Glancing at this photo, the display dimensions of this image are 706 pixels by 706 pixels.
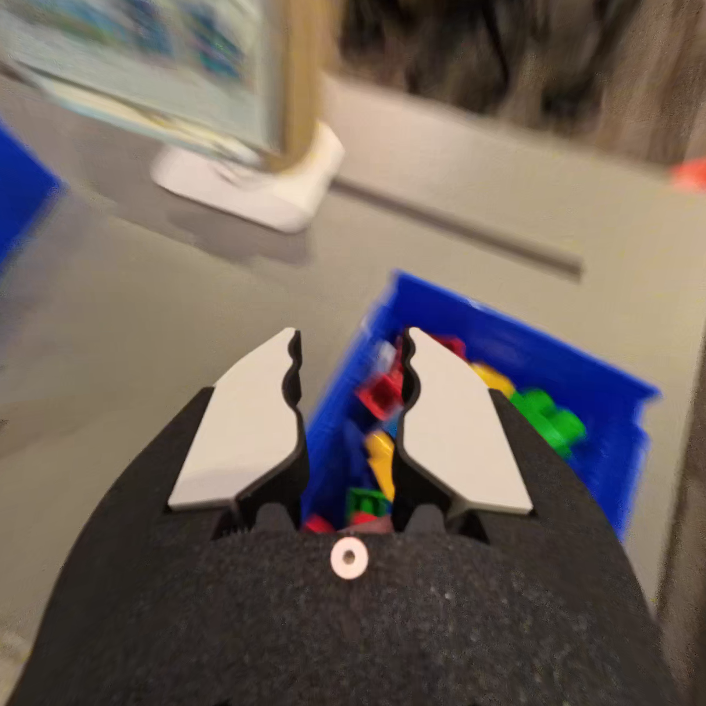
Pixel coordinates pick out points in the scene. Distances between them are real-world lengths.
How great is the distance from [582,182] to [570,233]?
0.079 metres

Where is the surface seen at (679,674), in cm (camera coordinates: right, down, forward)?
(72.8, 71.6, 66.0)

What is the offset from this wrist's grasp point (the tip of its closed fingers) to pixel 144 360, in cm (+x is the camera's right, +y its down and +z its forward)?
(-24.9, 1.9, 21.0)

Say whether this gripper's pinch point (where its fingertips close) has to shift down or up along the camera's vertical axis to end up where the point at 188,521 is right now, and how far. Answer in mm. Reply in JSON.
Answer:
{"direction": "down", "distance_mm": 42}

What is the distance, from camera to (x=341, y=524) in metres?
0.291

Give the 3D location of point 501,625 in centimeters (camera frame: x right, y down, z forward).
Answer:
(2.1, 3.9, 4.2)

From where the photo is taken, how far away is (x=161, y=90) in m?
0.255

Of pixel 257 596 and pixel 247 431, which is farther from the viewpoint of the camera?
pixel 247 431

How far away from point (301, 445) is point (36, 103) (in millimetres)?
758

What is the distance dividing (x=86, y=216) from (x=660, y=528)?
760 millimetres

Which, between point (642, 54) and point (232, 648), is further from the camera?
point (642, 54)

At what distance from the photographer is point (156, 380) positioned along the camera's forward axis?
34.6 cm

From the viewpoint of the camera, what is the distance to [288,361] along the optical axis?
10.3cm

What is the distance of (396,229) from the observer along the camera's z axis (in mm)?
379

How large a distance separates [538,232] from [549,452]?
0.386 metres

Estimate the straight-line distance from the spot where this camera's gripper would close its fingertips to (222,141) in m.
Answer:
0.235

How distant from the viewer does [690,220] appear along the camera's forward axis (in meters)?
0.358

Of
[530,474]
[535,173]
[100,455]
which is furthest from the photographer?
[535,173]

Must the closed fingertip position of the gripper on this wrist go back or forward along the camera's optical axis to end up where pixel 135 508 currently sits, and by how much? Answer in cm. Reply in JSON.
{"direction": "back", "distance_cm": 8.4}

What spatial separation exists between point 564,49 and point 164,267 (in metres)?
2.056

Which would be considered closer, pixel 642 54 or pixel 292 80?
pixel 292 80

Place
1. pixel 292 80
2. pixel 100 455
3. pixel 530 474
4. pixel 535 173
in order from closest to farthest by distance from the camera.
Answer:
pixel 530 474 < pixel 292 80 < pixel 100 455 < pixel 535 173

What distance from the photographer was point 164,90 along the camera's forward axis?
0.254 meters

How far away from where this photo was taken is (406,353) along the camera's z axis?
119 mm

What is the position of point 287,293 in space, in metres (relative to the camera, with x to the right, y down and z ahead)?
(-0.081, -0.073, 0.366)

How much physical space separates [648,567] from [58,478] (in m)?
0.595

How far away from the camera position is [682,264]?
0.345 metres
